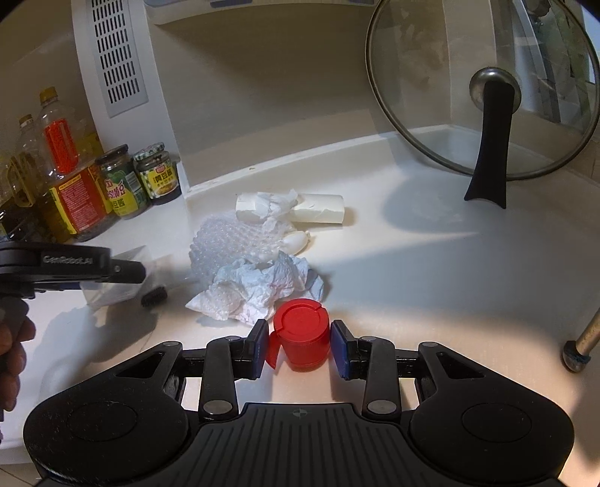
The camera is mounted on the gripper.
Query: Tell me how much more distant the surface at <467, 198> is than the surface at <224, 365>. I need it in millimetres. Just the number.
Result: 236
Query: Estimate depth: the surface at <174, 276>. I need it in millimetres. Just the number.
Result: 277
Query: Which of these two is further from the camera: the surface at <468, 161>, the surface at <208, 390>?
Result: surface at <468, 161>
